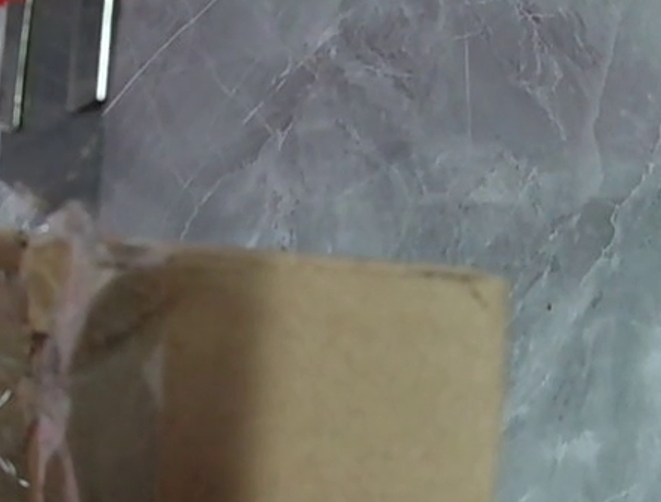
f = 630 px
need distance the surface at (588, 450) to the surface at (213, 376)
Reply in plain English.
Best guess: 21.3 centimeters.
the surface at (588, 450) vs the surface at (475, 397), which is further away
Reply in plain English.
The surface at (588, 450) is more distant.
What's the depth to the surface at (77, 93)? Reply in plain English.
7.8 centimeters from the camera.
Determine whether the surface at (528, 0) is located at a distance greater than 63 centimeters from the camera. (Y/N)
N
